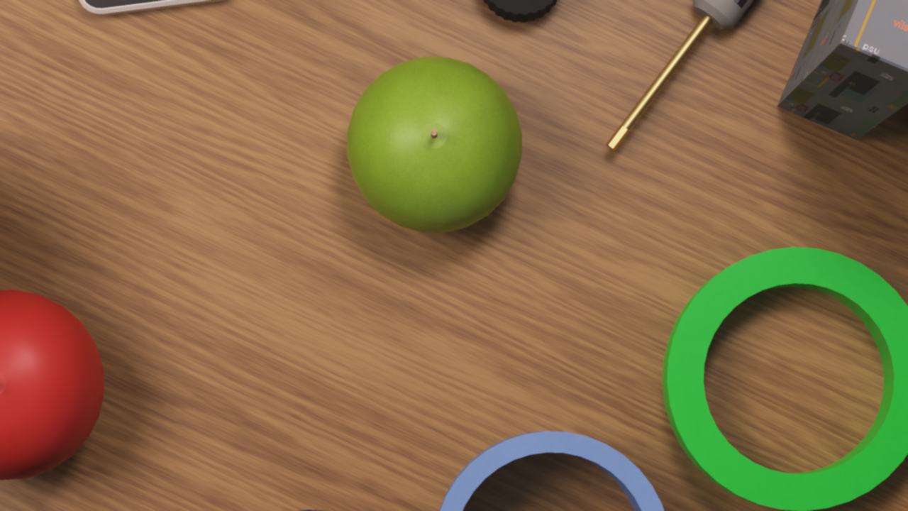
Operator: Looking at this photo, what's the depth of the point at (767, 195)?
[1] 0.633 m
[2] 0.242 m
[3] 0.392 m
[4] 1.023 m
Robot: 4
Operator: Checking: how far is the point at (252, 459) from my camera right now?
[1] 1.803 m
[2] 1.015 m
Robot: 2
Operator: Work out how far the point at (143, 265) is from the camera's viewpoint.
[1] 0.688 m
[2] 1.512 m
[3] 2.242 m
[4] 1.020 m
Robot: 4
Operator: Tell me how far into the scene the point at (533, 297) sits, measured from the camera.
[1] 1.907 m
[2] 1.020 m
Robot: 2
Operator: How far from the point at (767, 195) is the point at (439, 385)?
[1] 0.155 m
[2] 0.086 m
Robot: 1
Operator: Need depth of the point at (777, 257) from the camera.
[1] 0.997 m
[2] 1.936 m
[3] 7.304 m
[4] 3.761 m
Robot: 1
